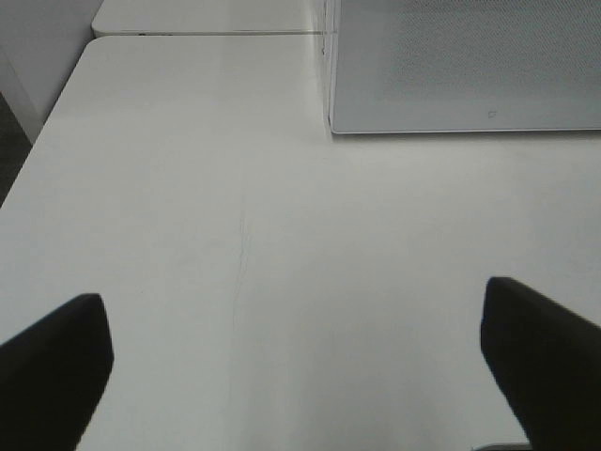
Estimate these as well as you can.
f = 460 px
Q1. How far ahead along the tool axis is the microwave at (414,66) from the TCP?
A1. Approximately 388 mm

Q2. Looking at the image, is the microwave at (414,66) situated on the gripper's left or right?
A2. Right

